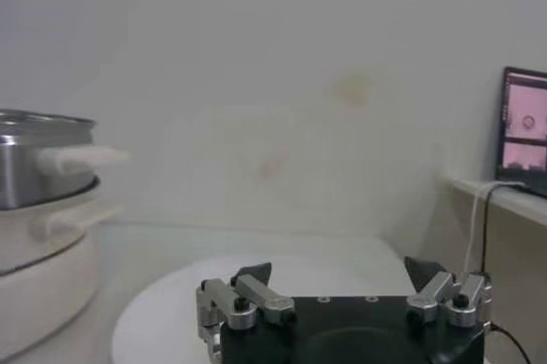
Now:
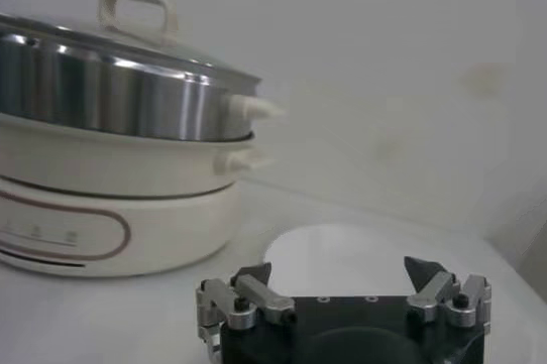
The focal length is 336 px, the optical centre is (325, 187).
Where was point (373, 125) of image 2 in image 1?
[255, 146]
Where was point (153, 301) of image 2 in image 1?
out of view
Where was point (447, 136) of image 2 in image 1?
[329, 147]
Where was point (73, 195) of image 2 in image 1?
out of view
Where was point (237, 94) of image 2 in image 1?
[50, 148]
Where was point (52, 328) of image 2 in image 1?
out of view
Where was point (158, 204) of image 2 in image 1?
out of view
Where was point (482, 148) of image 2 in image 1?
[363, 154]
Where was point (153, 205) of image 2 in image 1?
out of view
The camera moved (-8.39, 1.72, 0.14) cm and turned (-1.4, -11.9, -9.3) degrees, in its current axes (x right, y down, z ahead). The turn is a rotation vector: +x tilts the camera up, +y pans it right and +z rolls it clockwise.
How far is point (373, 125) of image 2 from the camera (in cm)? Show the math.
Match in image 1: (255, 146)
Lens distortion: small
With the camera's turn undone = (255, 146) rotated by (1.4, 11.9, 9.3) degrees = (333, 133)
Disparity in x = 333 - 373 = -40 px
Pixels from centre = 333 - 325 = 8 px
Depth = (focal length * move right - pixels from centre * move ahead) / disparity = (336 * (-8.39) - 8 * 0.14) / (-40) = (-2819.04 - 1.12) / (-40) = -2820.16 / (-40) = 70.5 cm
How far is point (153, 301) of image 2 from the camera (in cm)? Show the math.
Match in image 1: out of view, so can't triangulate
Depth by eye ≈ 31.6 cm
